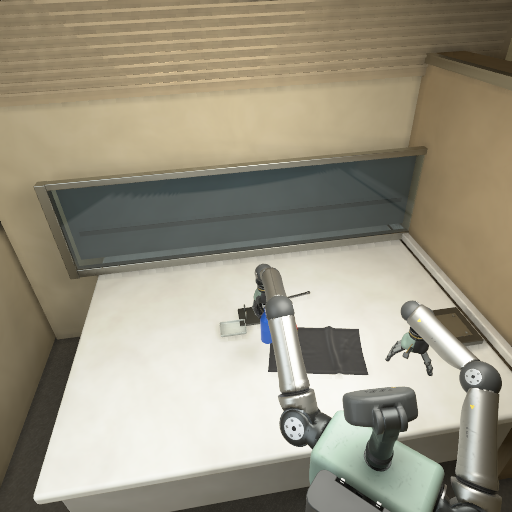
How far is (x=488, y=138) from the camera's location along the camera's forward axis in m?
1.87

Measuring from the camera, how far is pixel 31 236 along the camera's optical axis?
2.57 meters

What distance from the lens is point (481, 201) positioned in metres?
1.97

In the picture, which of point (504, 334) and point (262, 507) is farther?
point (262, 507)

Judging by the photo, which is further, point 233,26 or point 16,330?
point 16,330

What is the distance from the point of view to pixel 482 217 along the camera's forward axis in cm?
197.5

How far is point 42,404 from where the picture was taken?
261.8 centimetres

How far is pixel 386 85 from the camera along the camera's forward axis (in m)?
2.36

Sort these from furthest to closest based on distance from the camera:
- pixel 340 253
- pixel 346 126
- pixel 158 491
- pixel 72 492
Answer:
pixel 340 253 → pixel 346 126 → pixel 158 491 → pixel 72 492

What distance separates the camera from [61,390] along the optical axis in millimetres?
2705

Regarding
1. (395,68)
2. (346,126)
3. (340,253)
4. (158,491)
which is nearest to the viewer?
(158,491)

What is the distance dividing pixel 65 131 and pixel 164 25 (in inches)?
32.24

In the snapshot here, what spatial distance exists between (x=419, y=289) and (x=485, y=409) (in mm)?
1402

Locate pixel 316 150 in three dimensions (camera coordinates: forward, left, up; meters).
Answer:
(2.526, -0.394, 0.688)

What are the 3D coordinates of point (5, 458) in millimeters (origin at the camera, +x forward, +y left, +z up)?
(2266, 1465, -1184)

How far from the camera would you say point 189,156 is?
7.948ft

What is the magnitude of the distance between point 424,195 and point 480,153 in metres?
0.56

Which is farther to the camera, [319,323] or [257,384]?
[319,323]

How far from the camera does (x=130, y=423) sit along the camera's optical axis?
1671mm

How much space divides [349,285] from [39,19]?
2158 mm

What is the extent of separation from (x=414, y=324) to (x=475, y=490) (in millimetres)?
450

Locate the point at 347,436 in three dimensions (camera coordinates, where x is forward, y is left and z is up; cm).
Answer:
(104.9, -24.8, -48.9)

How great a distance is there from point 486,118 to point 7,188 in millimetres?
2685
